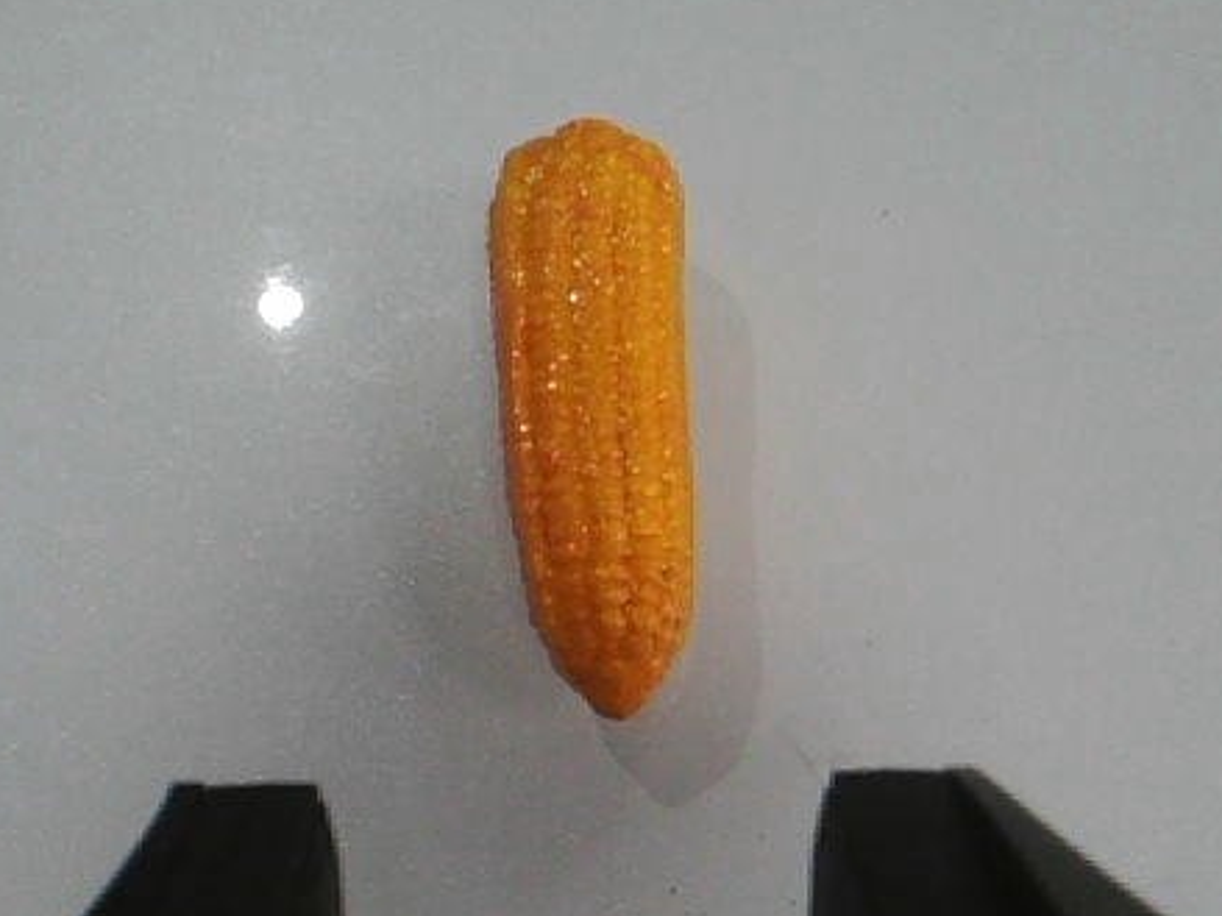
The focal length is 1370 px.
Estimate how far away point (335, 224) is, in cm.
36.0
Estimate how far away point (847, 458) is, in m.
0.322
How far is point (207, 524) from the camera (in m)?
0.336
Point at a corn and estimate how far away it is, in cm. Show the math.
Pixel: (585, 218)
Edges: (582, 120), (603, 713)
Span in pixels = sqrt((603 - 582)**2 + (713 - 120)**2) = 593 px
Real span ~ 13.4 cm
Distance from the camera = focal length * real span / span in pixels = 1370 * 13.4 / 593 = 31.0 cm
